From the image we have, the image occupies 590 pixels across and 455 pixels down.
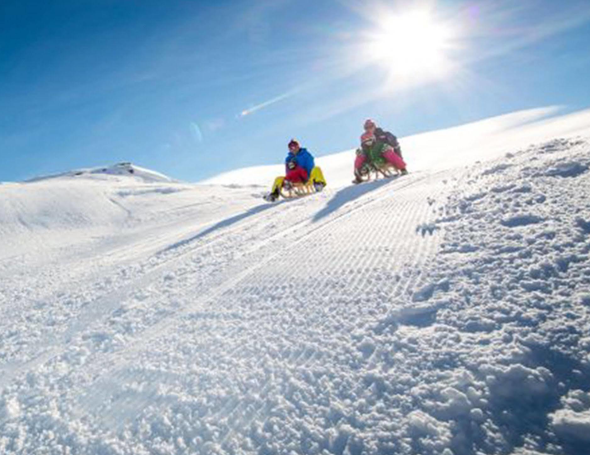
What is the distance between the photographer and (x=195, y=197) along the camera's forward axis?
1526 centimetres

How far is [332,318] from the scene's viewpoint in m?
2.58

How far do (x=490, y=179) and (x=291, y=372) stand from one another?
385 cm

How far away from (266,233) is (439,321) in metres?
3.75

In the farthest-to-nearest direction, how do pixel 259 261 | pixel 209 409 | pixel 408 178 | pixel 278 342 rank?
1. pixel 408 178
2. pixel 259 261
3. pixel 278 342
4. pixel 209 409

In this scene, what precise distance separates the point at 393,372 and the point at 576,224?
191 centimetres

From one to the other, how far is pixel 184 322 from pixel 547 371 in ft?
7.93

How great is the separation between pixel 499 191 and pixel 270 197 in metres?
7.41

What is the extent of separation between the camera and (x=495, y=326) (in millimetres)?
2044

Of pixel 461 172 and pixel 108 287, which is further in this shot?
pixel 461 172

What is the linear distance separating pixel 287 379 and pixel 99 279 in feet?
12.9

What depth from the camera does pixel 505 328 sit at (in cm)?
200

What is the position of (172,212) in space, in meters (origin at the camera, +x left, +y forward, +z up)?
(3.78, 12.25, 0.47)

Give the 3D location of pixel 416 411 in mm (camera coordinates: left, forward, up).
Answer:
(-522, 1701, -789)

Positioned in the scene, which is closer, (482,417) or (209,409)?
(482,417)

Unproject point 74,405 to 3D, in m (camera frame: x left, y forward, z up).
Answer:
(1.31, 2.34, -1.05)

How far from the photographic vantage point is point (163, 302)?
369 centimetres

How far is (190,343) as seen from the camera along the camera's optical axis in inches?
107

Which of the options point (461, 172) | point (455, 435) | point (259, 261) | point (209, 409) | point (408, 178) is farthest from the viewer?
point (408, 178)

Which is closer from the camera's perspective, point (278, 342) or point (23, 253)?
point (278, 342)

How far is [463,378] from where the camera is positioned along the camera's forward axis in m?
1.77

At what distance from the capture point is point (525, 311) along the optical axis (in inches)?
81.9

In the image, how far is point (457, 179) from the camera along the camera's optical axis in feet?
18.2
